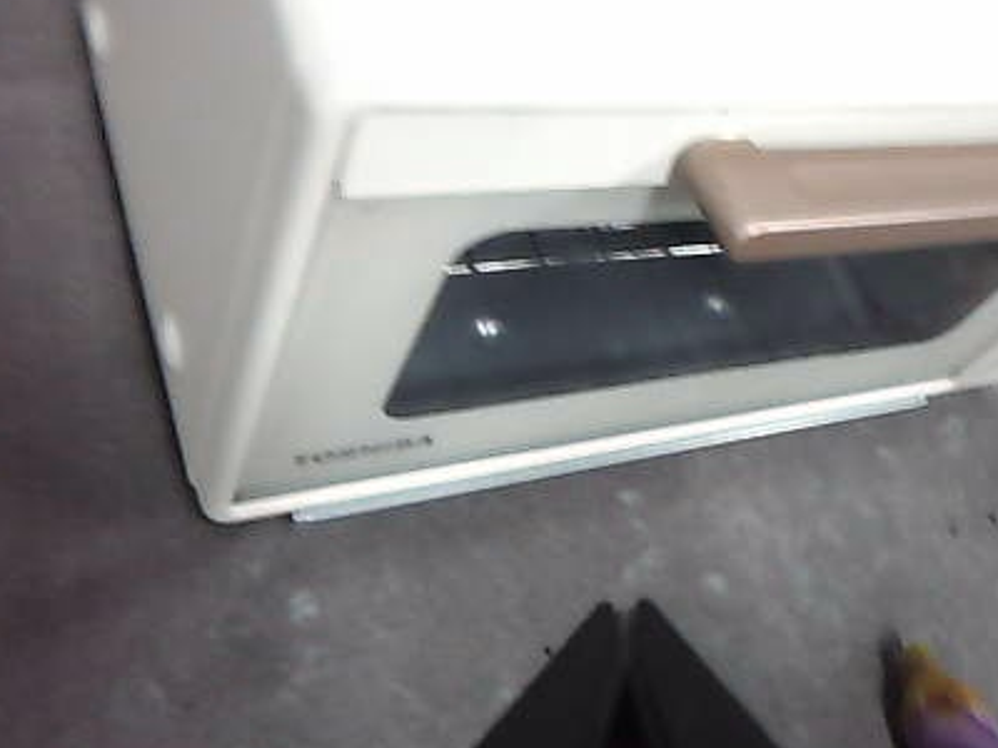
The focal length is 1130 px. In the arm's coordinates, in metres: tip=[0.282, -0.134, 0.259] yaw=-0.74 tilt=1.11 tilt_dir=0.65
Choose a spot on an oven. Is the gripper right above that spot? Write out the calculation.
Oven: at (562, 11)
Spot straight below the gripper: below the image
Gap right in the image ~ -0.008 m
Gap up in the image ~ 0.143 m
Image right, in the arm's axes = (cos(yaw), sin(yaw)) = (cos(-0.74), sin(-0.74)) = (0.738, -0.674)
Image up, in the arm's axes = (-sin(yaw), cos(yaw)) = (0.674, 0.738)
Move = gap right * image right + gap up * image up = -0.008 * (0.738, -0.674) + 0.143 * (0.674, 0.738) = (0.090, 0.111) m
New position = tip + move = (0.282, -0.134) + (0.090, 0.111) = (0.372, -0.023) m
Length of the move = sqrt(0.090**2 + 0.111**2) = 0.143 m
Lined up (within 0.02 m)? 0.143 >= 0.02, so no
